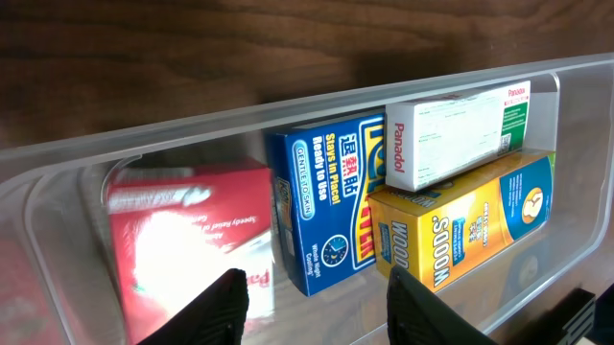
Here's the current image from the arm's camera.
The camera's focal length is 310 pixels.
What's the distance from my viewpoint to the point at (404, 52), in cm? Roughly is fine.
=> 23 cm
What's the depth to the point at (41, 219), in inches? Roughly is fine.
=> 6 in
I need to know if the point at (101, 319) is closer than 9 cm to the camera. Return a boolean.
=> false
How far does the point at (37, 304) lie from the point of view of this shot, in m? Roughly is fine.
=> 0.15 m
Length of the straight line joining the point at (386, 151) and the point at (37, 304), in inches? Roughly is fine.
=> 8 in
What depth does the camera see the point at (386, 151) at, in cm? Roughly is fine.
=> 19 cm
